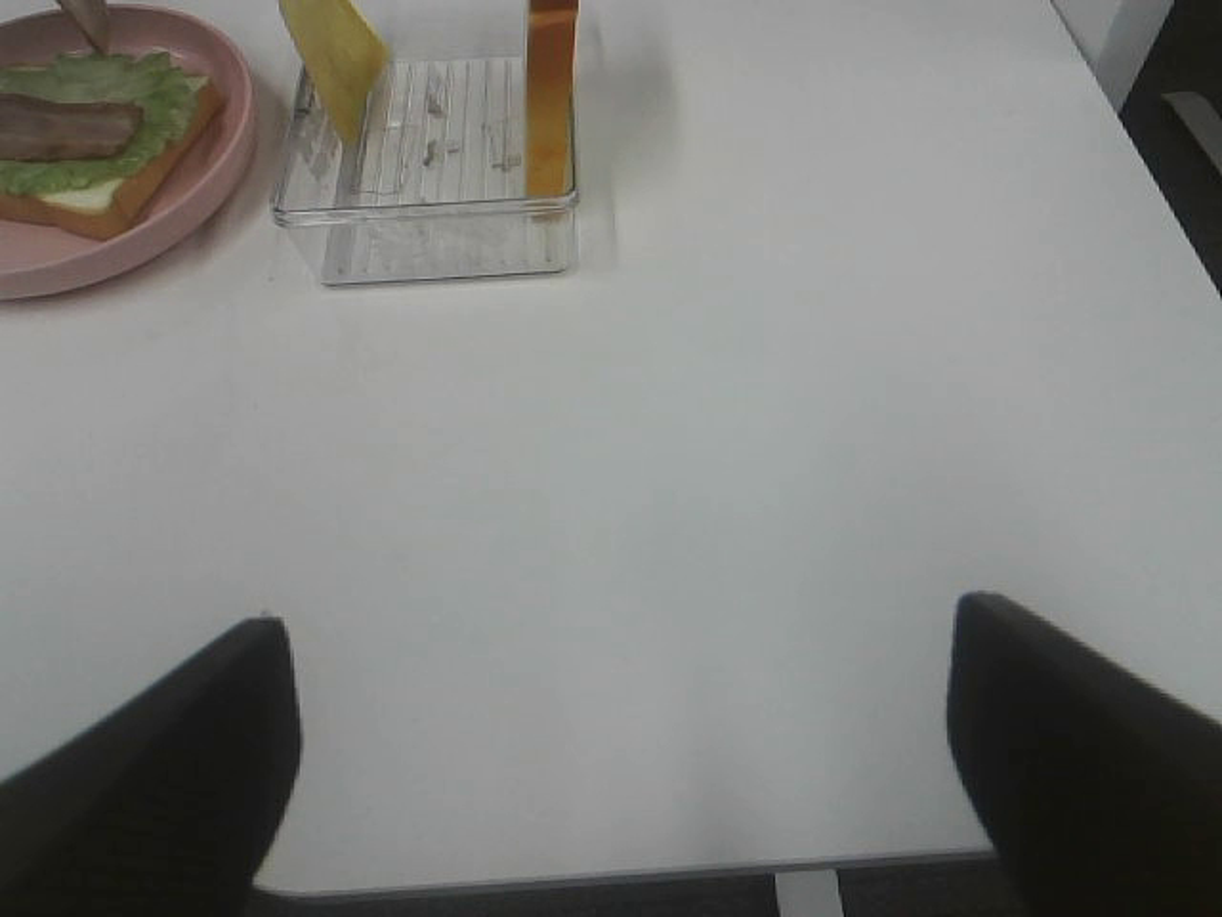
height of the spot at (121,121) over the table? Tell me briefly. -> It's 0.032 m up.
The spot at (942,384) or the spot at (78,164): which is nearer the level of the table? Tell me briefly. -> The spot at (942,384) is lower.
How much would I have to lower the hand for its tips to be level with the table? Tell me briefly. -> The drop is 0.206 m.
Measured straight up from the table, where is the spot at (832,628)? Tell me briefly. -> Its height is 0.000 m.
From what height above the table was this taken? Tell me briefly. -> It's 0.323 m up.
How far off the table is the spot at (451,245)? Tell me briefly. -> Its height is 0.020 m.
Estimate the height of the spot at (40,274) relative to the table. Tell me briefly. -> It's 0.023 m up.
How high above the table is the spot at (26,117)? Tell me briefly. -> It's 0.033 m up.
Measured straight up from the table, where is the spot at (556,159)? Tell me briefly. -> It's 0.035 m up.
